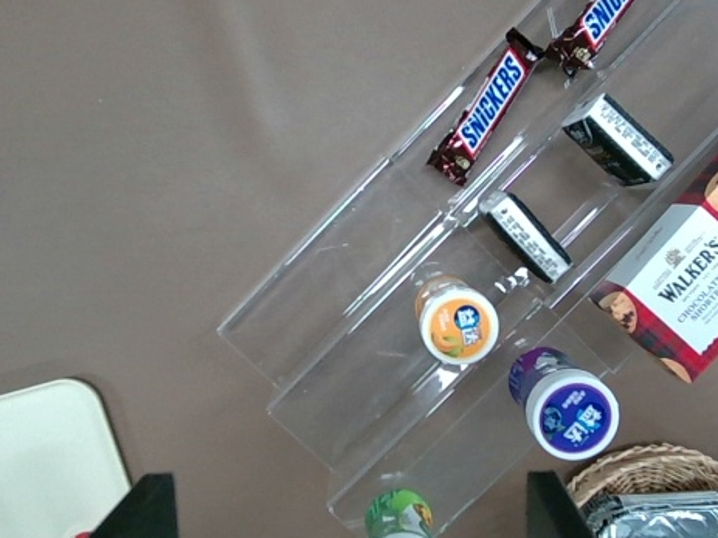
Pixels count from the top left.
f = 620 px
dist the spot at pixel (292, 113) to the spot at pixel (715, 428) (centimetres) ... 50.0
less depth (the spot at pixel (515, 393) vs the spot at pixel (341, 72)) ... spot at pixel (515, 393)
depth reading for the spot at pixel (131, 276) (centimetres) ... 57.7
direct distance the spot at pixel (131, 276)–the spot at pixel (461, 532) (centimetres) ... 39.7
est. distance the spot at pixel (515, 393) to the spot at pixel (341, 72) (centimetres) ... 31.9
the spot at pixel (715, 428) depth (from camera) (centimetres) ... 57.7
the spot at pixel (276, 213) observed depth (centimetres) ... 56.8
